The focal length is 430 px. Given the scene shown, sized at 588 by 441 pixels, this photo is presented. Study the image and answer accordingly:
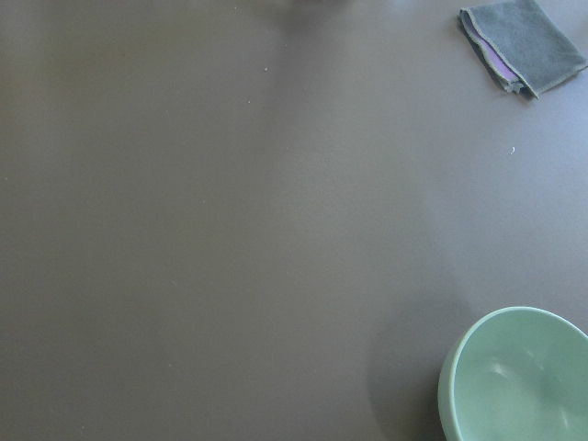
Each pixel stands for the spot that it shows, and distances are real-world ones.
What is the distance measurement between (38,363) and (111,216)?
0.375 feet

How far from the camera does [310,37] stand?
45.0 centimetres

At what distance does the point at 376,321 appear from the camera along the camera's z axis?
339 mm

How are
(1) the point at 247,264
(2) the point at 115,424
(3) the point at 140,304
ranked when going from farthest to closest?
(1) the point at 247,264 > (3) the point at 140,304 > (2) the point at 115,424

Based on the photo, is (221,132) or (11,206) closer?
(11,206)

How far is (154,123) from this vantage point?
1.227 ft

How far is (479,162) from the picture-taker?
42.5 cm

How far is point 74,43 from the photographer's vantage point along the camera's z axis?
1.286ft

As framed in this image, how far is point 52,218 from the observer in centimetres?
32.5

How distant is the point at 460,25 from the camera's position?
0.505 metres

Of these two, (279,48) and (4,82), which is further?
(279,48)

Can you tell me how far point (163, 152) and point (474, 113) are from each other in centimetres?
31.9

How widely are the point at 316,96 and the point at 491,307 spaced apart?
250 mm

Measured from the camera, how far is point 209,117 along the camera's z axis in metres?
0.387

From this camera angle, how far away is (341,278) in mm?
348

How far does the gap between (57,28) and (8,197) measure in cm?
17.7

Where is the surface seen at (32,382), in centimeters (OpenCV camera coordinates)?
(-17.2, 10.5, 27.9)

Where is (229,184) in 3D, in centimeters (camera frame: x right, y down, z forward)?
(-5.5, -3.3, 36.4)

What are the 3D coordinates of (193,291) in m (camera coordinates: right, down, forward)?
(-0.076, 0.052, 0.322)

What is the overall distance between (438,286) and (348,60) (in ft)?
0.815

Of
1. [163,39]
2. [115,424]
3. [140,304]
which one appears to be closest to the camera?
[115,424]

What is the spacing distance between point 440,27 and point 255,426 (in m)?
0.464

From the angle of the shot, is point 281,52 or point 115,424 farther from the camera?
point 281,52
